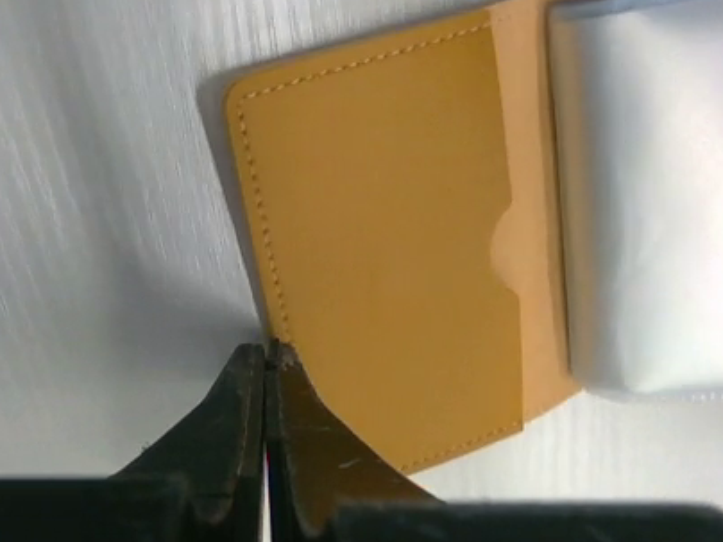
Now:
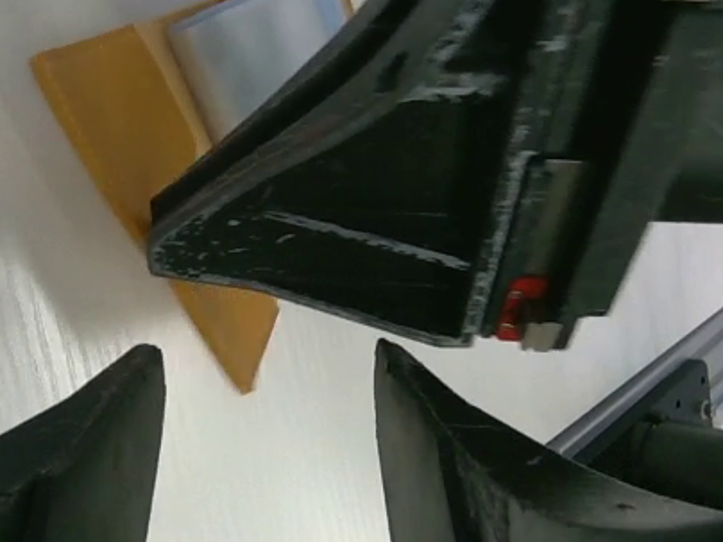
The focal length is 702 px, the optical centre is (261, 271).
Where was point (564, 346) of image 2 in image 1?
moved
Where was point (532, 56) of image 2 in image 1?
moved
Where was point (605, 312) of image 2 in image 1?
moved
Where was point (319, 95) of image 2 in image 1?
moved
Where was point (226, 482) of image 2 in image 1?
out of view
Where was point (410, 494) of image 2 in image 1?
on the gripper
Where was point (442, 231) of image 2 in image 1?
out of view
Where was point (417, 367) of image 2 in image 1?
on the gripper
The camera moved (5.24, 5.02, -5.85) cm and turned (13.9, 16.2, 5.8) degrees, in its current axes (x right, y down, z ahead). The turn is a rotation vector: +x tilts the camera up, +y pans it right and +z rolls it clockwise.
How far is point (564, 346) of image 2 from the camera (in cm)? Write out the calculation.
Same point in image 1: it moved, so can't triangulate
Depth ≈ 14.8 cm
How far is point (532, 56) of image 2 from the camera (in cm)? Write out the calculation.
Same point in image 1: it moved, so can't triangulate
Depth ≈ 11.2 cm
